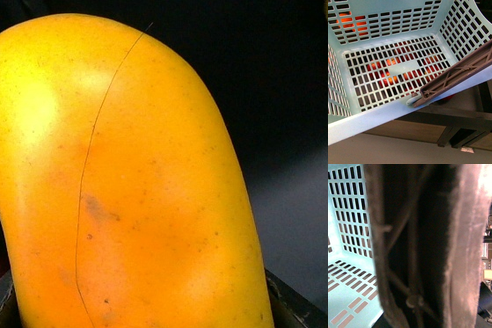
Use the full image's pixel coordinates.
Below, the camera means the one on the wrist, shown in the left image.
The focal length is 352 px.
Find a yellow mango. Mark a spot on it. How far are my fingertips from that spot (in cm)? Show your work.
Where the fingertips would meet: at (140, 279), depth ≈ 10.0 cm
Yellow mango: at (130, 187), depth ≈ 6.9 cm
Forward = object depth - fingertip depth = 6.9 - 10.0 = -3.1 cm
Right of the fingertips ≈ -0.4 cm
Down from the fingertips ≈ -2.5 cm
Distance = √(forward² + right² + down²) = √((-3.1)² + (-0.4)² + (-2.5)²) = 4.0 cm
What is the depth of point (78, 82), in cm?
7.0
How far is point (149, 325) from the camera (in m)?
0.068
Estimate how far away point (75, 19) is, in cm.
7.8
